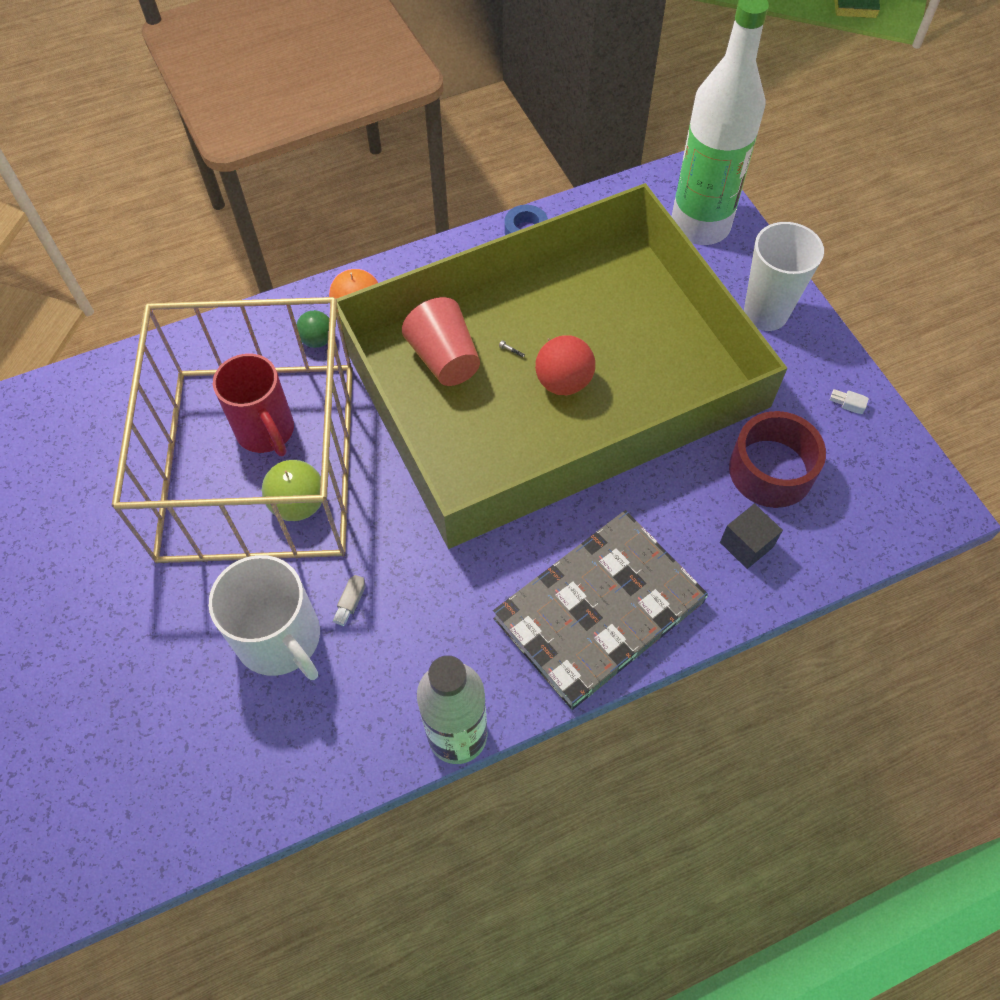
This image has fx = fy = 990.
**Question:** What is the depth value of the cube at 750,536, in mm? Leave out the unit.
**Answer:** 995

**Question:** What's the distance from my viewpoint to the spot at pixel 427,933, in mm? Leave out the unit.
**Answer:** 1501

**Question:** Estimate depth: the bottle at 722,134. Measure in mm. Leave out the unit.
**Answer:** 1079

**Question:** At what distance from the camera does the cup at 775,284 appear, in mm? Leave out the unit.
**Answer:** 1084

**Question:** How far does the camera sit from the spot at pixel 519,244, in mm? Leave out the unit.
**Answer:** 1157

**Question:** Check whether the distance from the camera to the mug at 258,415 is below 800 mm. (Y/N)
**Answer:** N

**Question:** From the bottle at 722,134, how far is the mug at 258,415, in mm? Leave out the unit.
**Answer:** 585

